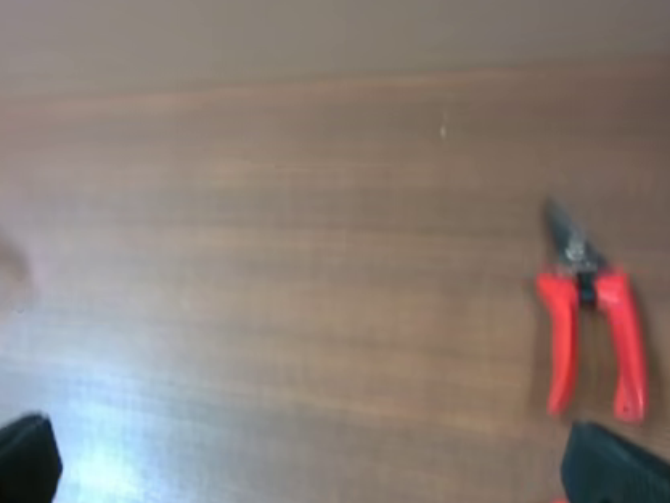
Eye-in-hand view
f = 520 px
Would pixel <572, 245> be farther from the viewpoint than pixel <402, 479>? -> yes
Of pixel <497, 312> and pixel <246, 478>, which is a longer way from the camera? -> pixel <497, 312>
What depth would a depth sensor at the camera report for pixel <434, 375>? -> 12.4 inches
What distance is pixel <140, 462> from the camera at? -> 12.1 inches
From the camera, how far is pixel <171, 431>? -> 12.5 inches
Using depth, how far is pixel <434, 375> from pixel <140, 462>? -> 7.2 inches
